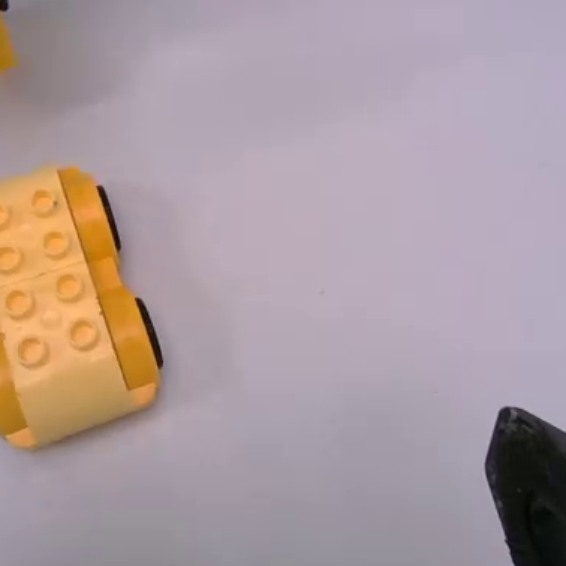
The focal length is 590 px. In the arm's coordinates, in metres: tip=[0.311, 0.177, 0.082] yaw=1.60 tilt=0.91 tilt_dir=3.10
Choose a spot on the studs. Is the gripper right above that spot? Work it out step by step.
Studs: at (68, 288)
Spot straight below the gripper: (177, 482)
Offset right in the image ≈ -0.037 m
Offset up in the image ≈ 0.056 m
Image right, in the arm's axes = (cos(yaw), sin(yaw)) = (cos(1.60), sin(1.60)) = (-0.029, 1.000)
Image up, in the arm's axes = (-sin(yaw), cos(yaw)) = (-1.000, -0.029)
Move = offset right * image right + offset up * image up = -0.037 * (-0.029, 1.000) + 0.056 * (-1.000, -0.029) = (-0.055, -0.039) m
New position = tip + move = (0.311, 0.177) + (-0.055, -0.039) = (0.256, 0.138) m
Length of the move = sqrt((-0.055)^2 + (-0.039)^2) = 0.067 m
Lined up (within 0.02 m)? 0.067 >= 0.02, so no
